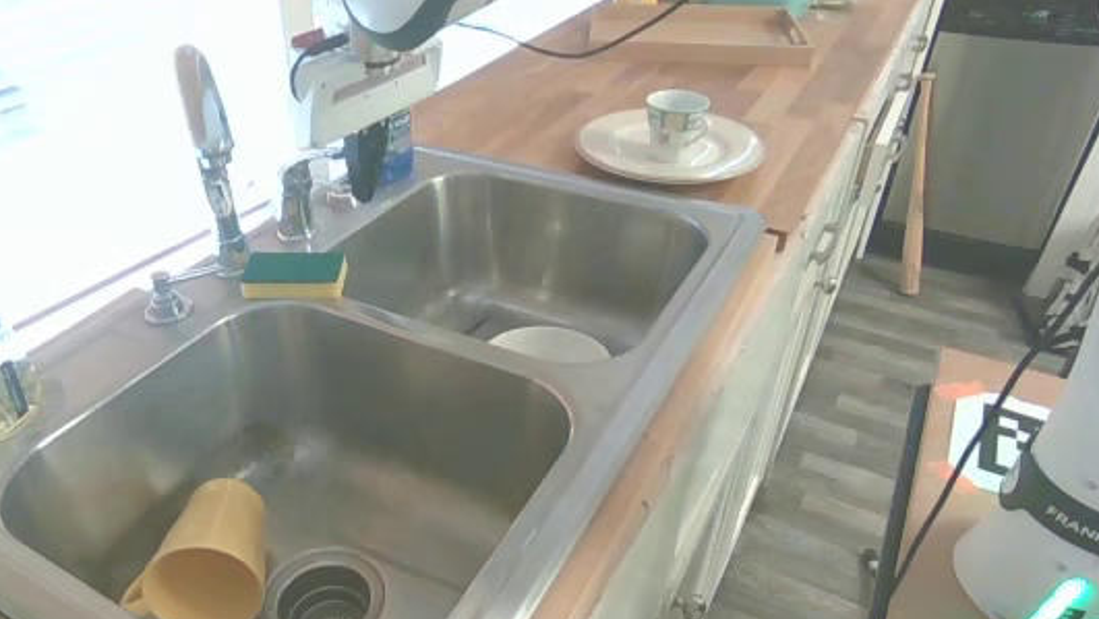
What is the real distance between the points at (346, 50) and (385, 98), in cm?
7.9
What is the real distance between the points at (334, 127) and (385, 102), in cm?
7.5
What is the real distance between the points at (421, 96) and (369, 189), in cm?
11.4
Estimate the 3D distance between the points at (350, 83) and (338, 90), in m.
0.02
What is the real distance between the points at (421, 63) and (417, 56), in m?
0.01
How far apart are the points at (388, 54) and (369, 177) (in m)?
0.15
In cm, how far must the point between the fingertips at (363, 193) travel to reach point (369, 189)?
1.6
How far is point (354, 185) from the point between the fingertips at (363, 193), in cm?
1.7
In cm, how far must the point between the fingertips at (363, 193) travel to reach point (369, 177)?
3.0
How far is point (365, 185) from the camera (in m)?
0.88
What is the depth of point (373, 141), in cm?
85.5
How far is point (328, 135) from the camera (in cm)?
78.0
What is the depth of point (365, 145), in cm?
84.6
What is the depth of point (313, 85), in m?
0.74
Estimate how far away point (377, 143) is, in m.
0.86
